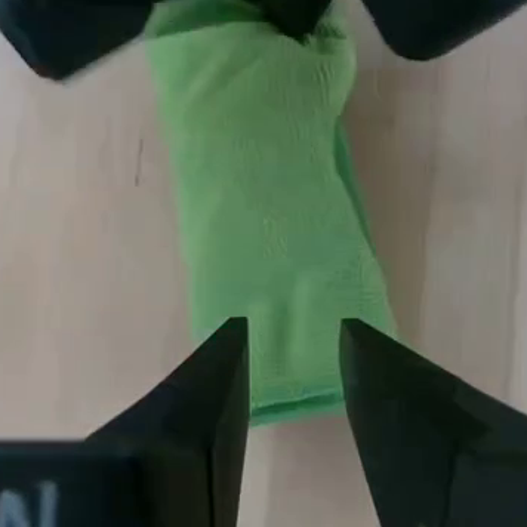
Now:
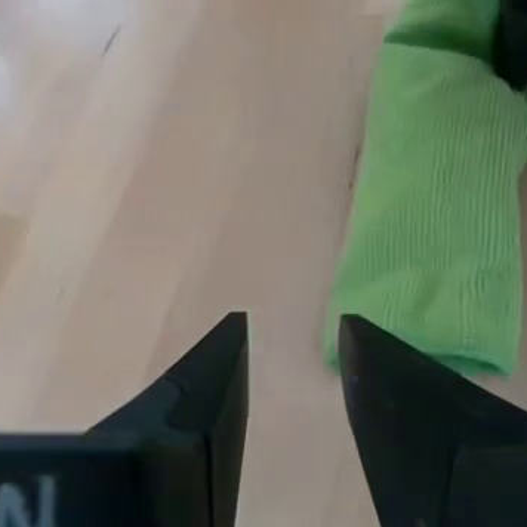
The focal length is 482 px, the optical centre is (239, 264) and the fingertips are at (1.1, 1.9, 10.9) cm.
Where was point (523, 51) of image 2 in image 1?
[288, 3]
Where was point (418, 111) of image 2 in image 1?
[206, 111]
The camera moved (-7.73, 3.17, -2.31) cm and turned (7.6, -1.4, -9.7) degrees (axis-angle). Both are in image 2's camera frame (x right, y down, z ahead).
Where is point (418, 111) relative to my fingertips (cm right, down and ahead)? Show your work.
Match in image 1: (206, 111)
Lens distortion: small
Without the rotation = (206, 111) rotated by (-7.6, 1.4, 9.7) degrees = (239, 176)
Shift in x = 239 - 418 = -179 px
Pixels from centre = 239 - 239 = 0 px
Depth = (focal length · move right - pixels from centre · move ahead) / shift = (482 · (-7.73) - 0 · (-2.31)) / (-179) = (-3725.86 - 0) / (-179) = -3725.86 / (-179) = 20.8 cm
Right of the camera = (x - centre x) · depth / focal length = (418 - 239) · 20.8 / 482 = 7.7 cm
Down from the camera = (y - centre y) · depth / focal length = (111 - 264) · 20.8 / 482 = -6.6 cm
From the fingertips = (right, down, depth) - fingertips = (7.7, -6.6, 20.8) - (1.1, 1.9, 10.9) = (6.6, -8.5, 9.9) cm
Would the fingertips close on that exact spot? no
